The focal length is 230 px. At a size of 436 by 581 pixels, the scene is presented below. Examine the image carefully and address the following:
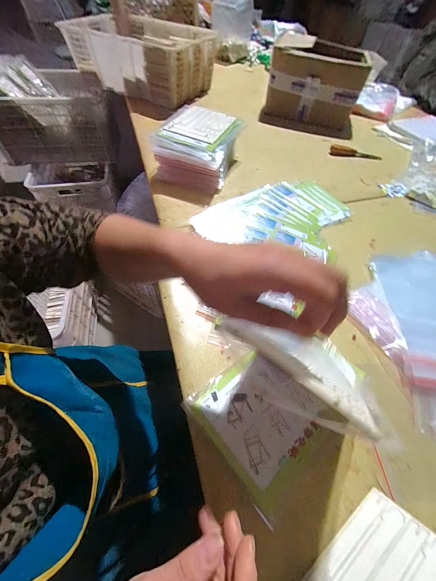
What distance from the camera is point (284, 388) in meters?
0.33

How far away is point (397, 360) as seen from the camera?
1.156ft

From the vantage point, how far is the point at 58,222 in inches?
10.24

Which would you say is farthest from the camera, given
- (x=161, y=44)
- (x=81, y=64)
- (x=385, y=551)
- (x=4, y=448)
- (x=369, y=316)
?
(x=81, y=64)

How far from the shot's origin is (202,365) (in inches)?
13.42

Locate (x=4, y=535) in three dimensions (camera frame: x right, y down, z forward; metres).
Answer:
(-0.165, 0.189, 0.181)

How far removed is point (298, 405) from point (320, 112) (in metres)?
1.01

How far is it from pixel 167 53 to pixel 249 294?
910 mm

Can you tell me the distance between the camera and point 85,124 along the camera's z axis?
120.9cm

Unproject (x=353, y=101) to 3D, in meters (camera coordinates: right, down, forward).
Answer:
(0.484, -0.673, 0.836)

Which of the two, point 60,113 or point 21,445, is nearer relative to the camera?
point 21,445

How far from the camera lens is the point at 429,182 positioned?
2.104 feet

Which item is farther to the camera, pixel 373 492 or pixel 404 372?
pixel 404 372

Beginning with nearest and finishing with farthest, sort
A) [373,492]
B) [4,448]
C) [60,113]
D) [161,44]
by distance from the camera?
[4,448]
[373,492]
[161,44]
[60,113]

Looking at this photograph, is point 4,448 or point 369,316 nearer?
point 4,448

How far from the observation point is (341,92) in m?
0.80

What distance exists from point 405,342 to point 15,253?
1.695 ft

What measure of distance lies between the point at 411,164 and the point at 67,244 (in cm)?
96.4

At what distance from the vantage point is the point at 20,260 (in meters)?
0.23

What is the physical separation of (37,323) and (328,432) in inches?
14.88

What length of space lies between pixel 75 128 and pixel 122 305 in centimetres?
95.9

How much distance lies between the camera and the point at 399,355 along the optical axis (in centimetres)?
35.5

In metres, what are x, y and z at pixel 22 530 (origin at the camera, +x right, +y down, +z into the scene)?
(-0.159, 0.195, 0.190)
